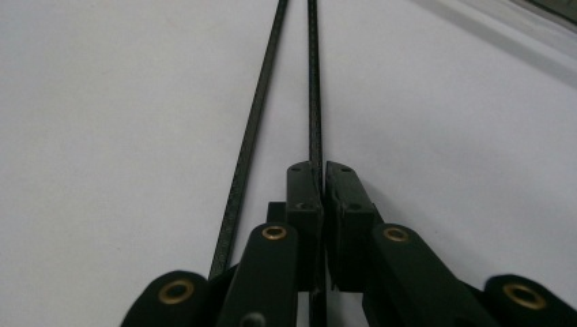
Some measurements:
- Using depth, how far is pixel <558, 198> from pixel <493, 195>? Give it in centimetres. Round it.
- 2 centimetres
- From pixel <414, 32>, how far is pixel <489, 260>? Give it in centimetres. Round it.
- 10 centimetres
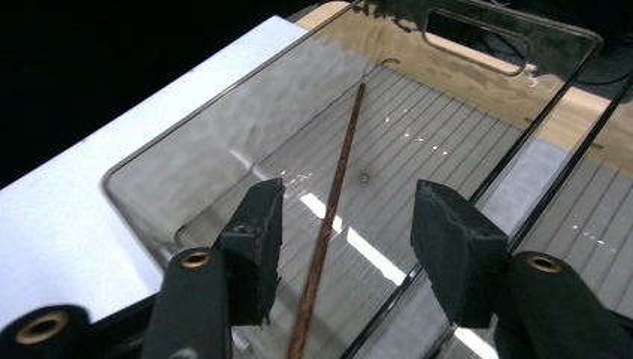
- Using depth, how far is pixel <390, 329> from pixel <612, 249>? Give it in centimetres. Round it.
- 14 centimetres
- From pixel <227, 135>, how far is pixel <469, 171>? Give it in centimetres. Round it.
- 17 centimetres
